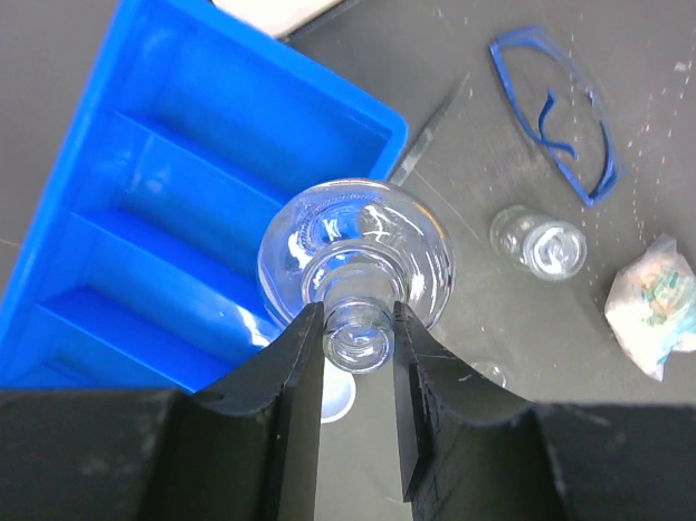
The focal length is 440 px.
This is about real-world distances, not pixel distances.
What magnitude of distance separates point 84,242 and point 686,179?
0.494 meters

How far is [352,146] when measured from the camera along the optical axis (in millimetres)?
358

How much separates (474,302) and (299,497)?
31.6 centimetres

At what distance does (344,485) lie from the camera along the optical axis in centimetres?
42.4

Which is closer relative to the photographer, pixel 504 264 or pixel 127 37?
pixel 127 37

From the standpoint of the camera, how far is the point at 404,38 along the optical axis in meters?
0.341

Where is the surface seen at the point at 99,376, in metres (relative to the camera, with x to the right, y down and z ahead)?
(-0.239, 0.112, 0.423)

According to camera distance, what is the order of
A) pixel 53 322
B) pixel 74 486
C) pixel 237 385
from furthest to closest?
pixel 53 322
pixel 237 385
pixel 74 486

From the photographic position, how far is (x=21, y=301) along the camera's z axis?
32.5cm

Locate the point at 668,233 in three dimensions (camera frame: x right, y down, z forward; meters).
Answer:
(0.265, -0.022, 0.352)

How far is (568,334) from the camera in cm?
37.6

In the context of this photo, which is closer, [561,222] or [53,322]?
[561,222]

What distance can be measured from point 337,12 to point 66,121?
249mm

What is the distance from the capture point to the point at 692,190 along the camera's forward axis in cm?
34.4

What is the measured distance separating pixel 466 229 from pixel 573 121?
0.392 ft

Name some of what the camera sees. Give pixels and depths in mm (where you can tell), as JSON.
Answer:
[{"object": "blue tray", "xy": [129, 157], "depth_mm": 357}, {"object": "round-bellied clear flask", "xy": [356, 252]}, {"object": "thin clear tube", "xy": [429, 128]}]

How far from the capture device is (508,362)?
1.266ft

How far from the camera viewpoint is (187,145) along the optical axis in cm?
34.2
